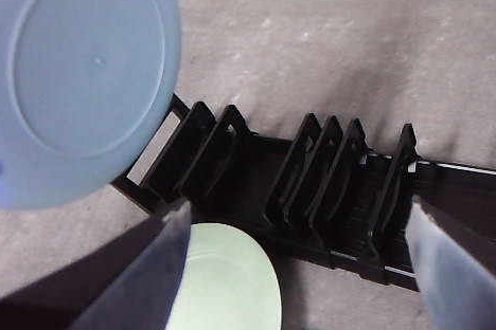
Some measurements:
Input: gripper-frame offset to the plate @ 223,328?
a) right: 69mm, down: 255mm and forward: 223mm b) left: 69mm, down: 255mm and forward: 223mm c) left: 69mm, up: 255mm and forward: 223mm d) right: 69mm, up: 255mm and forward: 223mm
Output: b
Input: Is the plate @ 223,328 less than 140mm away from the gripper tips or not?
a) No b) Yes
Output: a
